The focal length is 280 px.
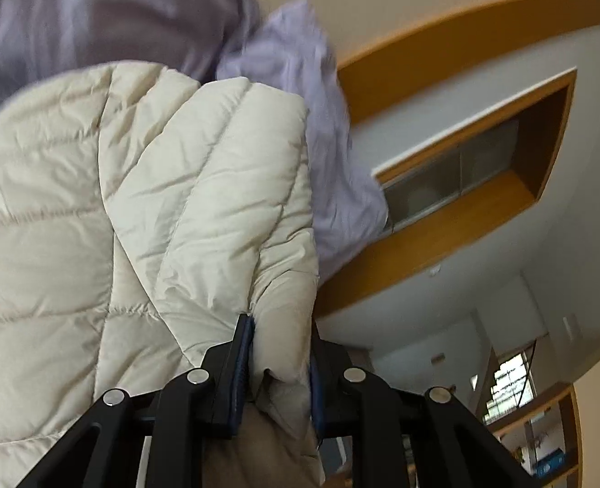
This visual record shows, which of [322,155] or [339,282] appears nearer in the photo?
[322,155]

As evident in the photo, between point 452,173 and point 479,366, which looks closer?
point 452,173

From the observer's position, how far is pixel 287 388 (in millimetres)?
81

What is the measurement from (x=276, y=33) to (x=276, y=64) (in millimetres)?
56

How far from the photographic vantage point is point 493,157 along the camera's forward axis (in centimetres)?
118.2

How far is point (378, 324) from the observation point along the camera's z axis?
2231mm

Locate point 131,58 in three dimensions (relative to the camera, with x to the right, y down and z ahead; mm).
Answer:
(-203, -236, 246)

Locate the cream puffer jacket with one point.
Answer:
(105, 238)

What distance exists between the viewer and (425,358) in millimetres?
3499

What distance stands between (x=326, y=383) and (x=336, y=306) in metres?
1.703

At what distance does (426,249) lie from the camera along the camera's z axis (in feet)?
4.981

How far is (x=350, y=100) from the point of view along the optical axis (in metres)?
0.547

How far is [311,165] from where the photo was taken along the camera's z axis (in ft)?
1.588

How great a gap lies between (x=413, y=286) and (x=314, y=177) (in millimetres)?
1424

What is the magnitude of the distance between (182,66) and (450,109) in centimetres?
64.7

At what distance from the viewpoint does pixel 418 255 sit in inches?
60.38

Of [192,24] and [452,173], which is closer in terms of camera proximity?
[192,24]

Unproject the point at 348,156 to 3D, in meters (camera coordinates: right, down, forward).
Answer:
(0.106, -0.187, 0.574)
